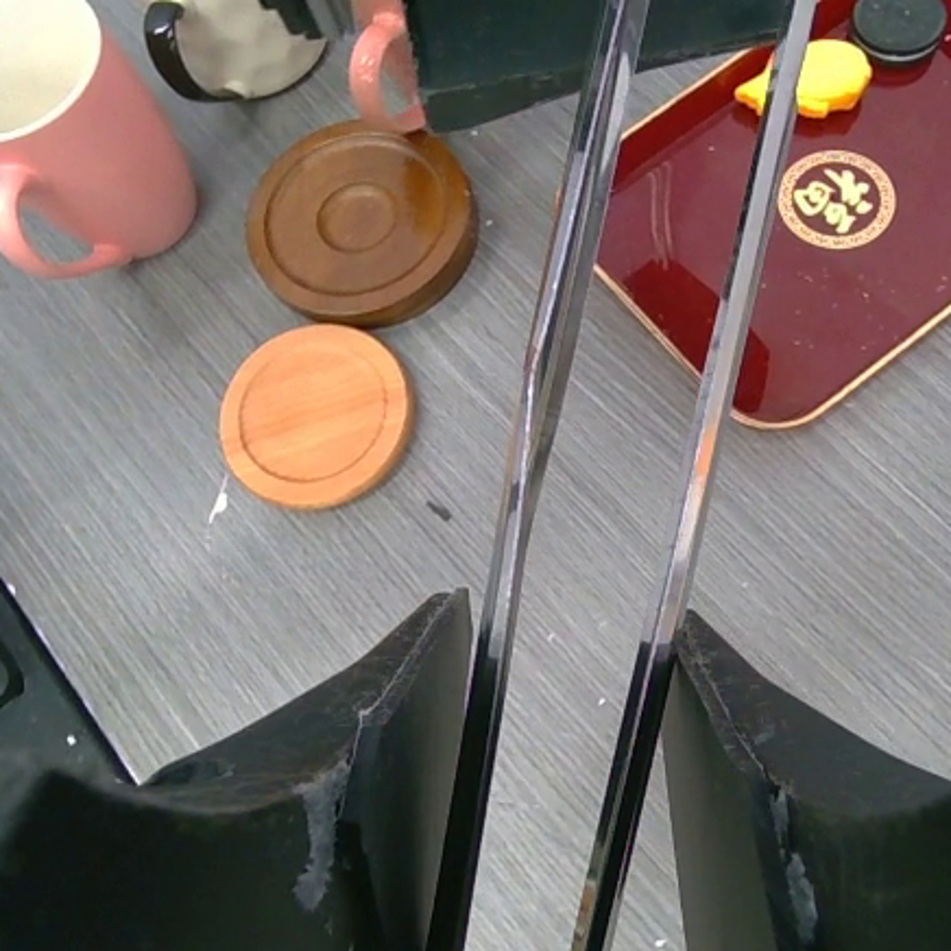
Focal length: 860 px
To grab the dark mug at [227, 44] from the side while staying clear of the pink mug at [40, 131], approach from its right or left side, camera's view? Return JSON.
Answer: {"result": "right"}
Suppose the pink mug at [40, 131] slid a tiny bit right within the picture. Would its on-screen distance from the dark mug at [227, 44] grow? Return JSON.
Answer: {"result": "no"}
